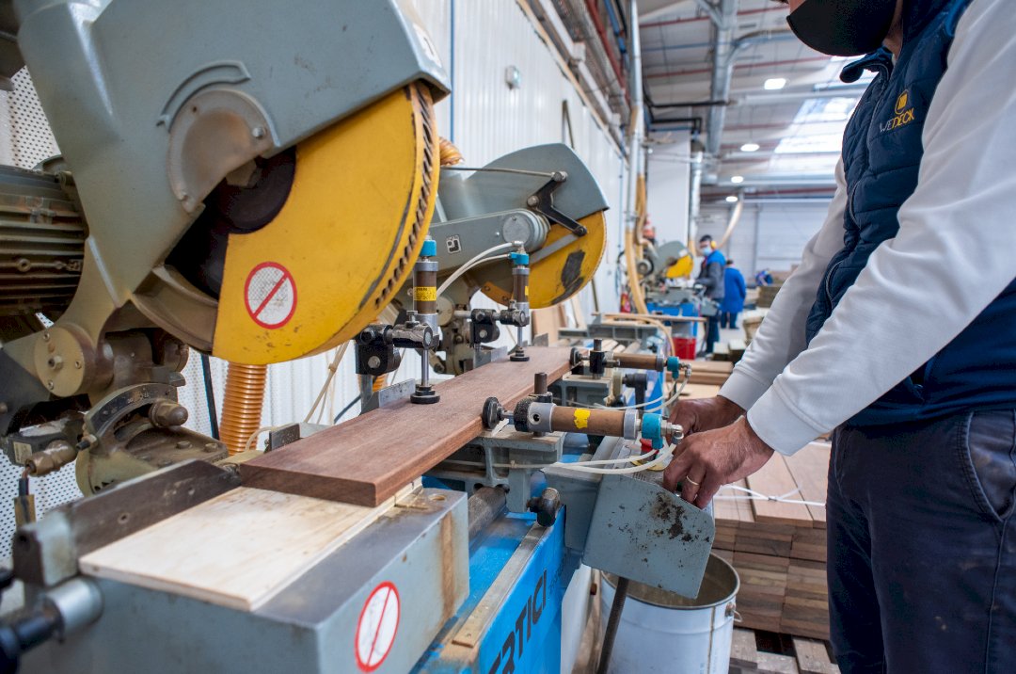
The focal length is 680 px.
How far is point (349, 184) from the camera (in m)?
1.047
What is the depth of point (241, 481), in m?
1.113
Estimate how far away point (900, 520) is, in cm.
122.0
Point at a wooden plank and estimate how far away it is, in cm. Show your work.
Position in the image: (398, 435)
Endpoints: (246, 484), (566, 361)
Size in the image = √((566 − 246)² + (484 − 361)²) = 343 px
True size ≈ 62.4 cm
Depth = focal length × true size / size in the image = 680 × 62.4 / 343 = 123.7 cm
